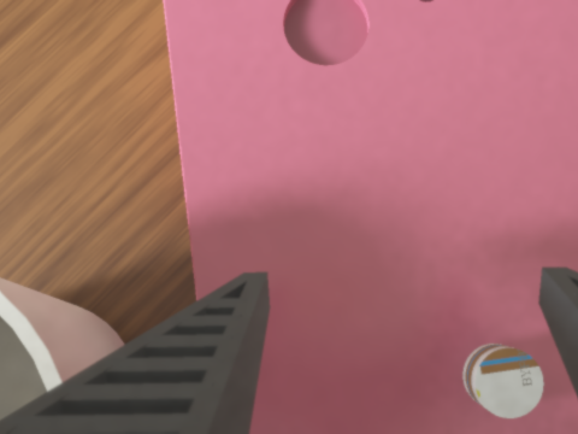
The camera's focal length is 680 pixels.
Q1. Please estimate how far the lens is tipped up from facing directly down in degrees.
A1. 7°.

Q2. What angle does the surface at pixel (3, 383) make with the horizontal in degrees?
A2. 0°.

